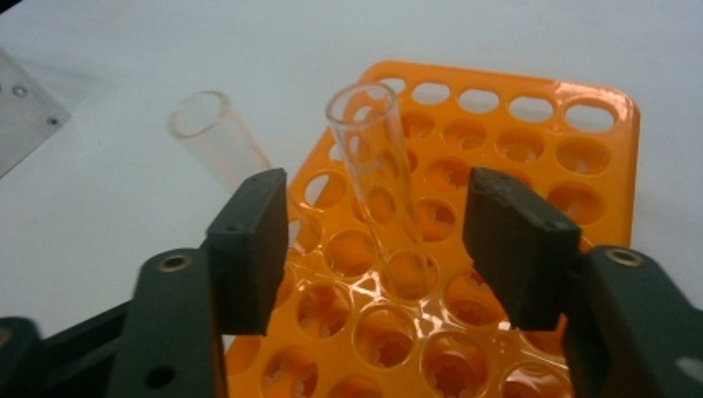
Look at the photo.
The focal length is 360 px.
- Tell me: the spot at <111, 279> or the spot at <342, 337>, which is nearer the camera?
A) the spot at <342, 337>
B) the spot at <111, 279>
- A
- need distance the spot at <241, 90> to the spot at <546, 193>
A) 47.4 centimetres
B) 23.3 centimetres
C) 96.5 centimetres
- B
- Any idea how far the spot at <98, 160> is from the spot at <644, 206>?
A) 7.4 centimetres
B) 34.1 centimetres
C) 3.5 centimetres
D) 15.9 centimetres
- B
